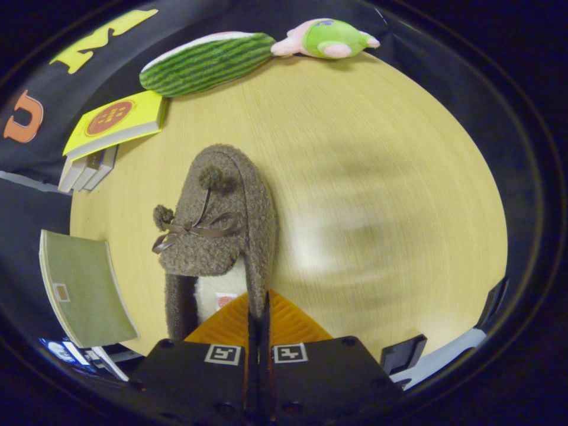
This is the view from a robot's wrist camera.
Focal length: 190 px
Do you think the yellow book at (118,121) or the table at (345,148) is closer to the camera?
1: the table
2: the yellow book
1: the table
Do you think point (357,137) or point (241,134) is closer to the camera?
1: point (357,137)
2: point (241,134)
1: point (357,137)
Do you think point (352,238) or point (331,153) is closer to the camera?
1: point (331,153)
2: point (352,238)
2: point (352,238)
